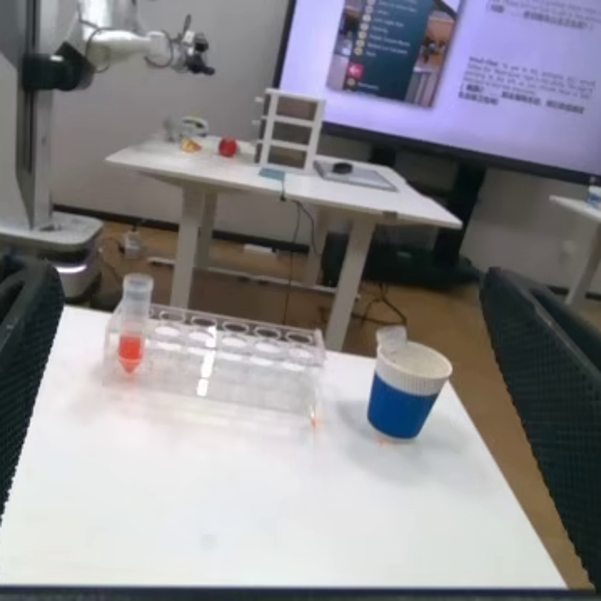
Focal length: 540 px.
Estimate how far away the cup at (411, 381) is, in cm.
59.2
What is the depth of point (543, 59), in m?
2.781
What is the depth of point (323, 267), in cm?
315.1
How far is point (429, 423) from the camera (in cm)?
62.6
